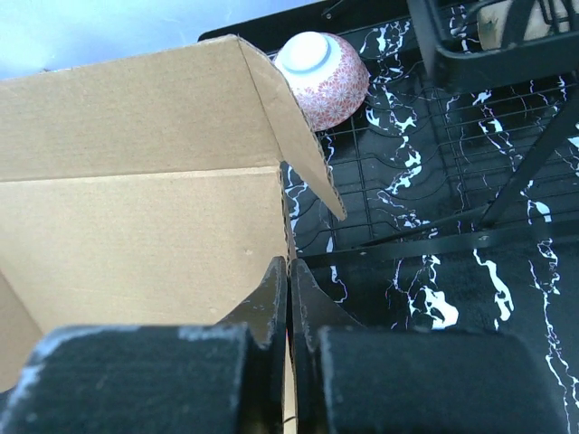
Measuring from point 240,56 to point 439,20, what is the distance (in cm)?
6.8

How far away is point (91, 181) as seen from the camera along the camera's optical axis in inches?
7.55

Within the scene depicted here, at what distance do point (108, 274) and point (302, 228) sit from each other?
0.651 feet

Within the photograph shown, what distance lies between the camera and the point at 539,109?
354 mm

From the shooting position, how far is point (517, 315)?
0.297 meters

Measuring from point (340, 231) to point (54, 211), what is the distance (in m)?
0.245

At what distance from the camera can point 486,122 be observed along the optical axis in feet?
1.192

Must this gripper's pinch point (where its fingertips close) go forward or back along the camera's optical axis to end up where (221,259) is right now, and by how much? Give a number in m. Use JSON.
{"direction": "forward", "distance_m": 0.044}

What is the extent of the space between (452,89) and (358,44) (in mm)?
365

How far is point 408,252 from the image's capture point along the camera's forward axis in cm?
29.9

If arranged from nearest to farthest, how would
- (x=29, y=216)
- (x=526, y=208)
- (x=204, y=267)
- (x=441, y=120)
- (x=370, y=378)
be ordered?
1. (x=370, y=378)
2. (x=204, y=267)
3. (x=29, y=216)
4. (x=526, y=208)
5. (x=441, y=120)

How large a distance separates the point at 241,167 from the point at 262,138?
22 mm

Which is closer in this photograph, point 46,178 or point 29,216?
point 46,178

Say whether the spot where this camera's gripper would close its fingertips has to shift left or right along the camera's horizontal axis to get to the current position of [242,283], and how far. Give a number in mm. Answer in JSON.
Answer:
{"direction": "left", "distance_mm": 26}

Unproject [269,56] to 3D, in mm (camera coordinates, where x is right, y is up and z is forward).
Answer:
(-30, 207, 443)

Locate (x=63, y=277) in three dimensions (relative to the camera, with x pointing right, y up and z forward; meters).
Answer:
(-0.158, -0.039, 0.242)

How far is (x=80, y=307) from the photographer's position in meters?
0.254

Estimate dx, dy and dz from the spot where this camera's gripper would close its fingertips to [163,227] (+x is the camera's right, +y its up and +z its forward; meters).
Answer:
(-0.070, 0.016, 0.045)

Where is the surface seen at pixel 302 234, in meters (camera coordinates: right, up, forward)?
(0.010, -0.014, 0.373)

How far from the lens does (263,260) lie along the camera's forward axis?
0.185 m

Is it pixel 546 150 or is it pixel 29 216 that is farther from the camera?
pixel 29 216

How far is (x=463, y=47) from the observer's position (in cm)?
40.0

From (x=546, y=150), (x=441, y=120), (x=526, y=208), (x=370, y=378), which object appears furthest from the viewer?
(x=441, y=120)

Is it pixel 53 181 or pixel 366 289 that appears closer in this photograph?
pixel 53 181

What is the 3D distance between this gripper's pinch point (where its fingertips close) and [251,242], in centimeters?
3.9

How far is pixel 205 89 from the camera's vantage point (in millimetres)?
133

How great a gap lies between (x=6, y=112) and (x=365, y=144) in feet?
1.029
